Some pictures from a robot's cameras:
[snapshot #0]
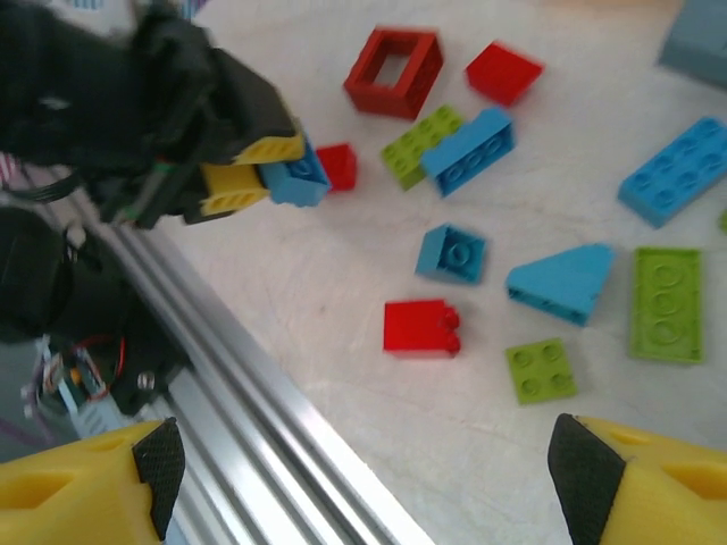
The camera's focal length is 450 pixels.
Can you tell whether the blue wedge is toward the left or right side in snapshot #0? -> right
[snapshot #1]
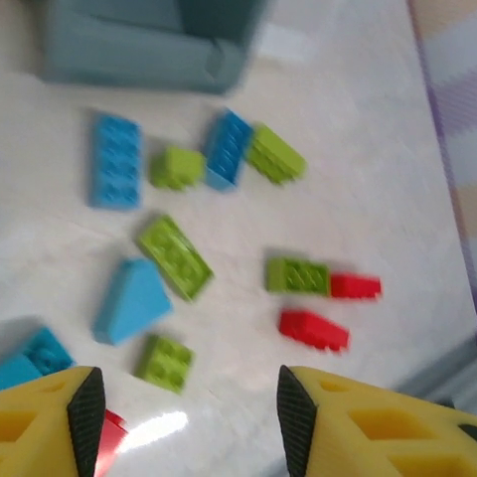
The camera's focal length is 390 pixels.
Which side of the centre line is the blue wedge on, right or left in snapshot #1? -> left
